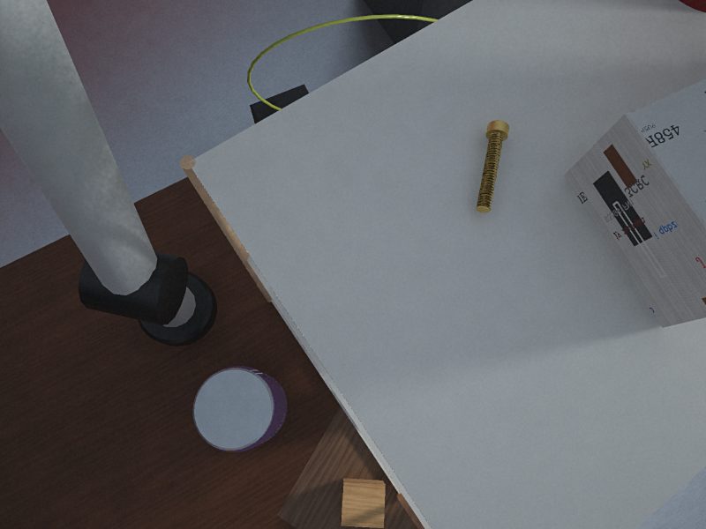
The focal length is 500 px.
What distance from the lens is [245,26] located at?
1.547 meters

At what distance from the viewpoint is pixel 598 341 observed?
261 mm

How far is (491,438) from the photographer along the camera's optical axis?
0.246 meters

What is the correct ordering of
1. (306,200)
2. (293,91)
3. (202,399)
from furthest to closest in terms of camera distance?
(293,91) → (202,399) → (306,200)

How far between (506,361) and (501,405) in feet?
0.074

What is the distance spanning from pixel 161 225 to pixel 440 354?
0.515 meters

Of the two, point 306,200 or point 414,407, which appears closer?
point 414,407

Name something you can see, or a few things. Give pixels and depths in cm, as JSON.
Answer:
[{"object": "bolt", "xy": [491, 163], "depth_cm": 27.6}, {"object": "block", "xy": [363, 502], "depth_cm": 54.9}, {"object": "jar", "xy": [239, 408], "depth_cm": 48.2}]

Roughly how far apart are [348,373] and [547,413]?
0.102 m

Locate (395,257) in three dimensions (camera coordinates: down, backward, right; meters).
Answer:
(-0.004, -0.270, 0.023)

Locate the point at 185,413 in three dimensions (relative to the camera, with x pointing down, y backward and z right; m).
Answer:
(0.179, -0.599, -0.202)

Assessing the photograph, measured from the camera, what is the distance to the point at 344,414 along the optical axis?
60.4cm

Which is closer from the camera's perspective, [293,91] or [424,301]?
[424,301]

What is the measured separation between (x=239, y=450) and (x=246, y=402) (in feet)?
0.165

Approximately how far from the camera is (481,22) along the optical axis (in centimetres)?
31.4

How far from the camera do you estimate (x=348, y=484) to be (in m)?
0.554

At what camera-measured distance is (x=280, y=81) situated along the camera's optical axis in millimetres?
1497

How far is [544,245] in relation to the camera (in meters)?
0.275
